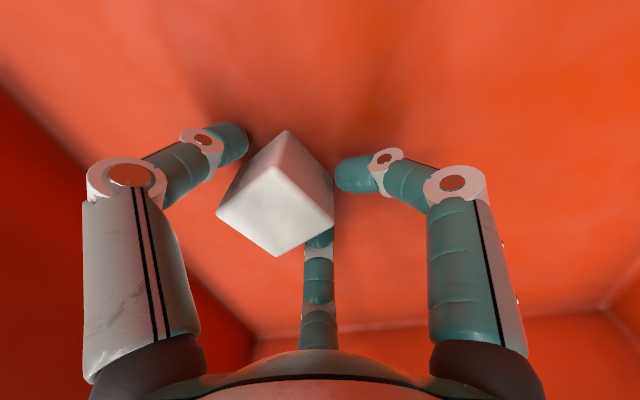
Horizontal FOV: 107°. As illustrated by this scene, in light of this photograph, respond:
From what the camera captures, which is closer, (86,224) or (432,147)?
(86,224)

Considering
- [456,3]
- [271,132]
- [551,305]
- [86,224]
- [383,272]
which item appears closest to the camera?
[86,224]

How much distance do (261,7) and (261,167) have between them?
61 millimetres

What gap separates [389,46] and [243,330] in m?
0.283

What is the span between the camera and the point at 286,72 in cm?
10.5

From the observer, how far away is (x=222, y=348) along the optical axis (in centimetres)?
22.3

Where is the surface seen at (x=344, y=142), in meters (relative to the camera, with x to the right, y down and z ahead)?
(0.013, -0.030, 0.125)

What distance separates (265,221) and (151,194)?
0.048m

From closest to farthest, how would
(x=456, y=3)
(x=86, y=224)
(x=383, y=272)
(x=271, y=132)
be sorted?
(x=86, y=224)
(x=456, y=3)
(x=271, y=132)
(x=383, y=272)

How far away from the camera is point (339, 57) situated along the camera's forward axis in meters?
0.101

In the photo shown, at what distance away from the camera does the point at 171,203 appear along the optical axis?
0.258 ft

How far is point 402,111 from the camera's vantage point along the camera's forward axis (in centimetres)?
11.4

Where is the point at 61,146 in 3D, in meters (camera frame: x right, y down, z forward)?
(-0.140, -0.029, 0.129)

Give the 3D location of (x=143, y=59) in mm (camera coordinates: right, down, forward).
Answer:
(-77, -61, 104)

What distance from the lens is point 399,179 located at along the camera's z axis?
0.300ft

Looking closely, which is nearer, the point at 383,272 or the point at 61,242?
the point at 61,242

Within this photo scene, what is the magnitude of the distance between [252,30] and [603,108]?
0.161 metres

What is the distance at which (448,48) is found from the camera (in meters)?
0.098

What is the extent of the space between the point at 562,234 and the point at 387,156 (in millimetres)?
154

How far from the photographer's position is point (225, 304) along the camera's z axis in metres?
0.233

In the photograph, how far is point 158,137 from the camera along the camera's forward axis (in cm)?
12.6

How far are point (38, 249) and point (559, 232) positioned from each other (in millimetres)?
299

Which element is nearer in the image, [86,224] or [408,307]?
[86,224]
